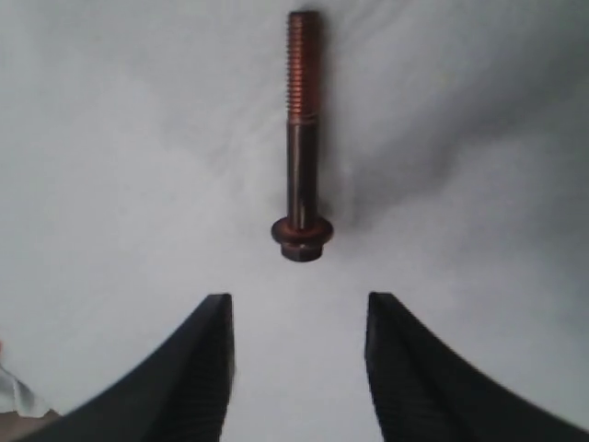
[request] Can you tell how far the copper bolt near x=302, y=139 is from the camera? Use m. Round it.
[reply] Around 0.13 m
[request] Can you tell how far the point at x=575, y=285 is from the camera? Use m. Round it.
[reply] Around 0.15 m
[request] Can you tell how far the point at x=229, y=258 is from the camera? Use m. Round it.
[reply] Around 0.18 m
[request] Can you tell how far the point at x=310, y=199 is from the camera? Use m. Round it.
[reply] Around 0.14 m
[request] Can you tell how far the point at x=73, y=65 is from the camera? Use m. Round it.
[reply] Around 0.15 m
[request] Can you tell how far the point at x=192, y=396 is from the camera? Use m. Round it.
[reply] Around 0.08 m
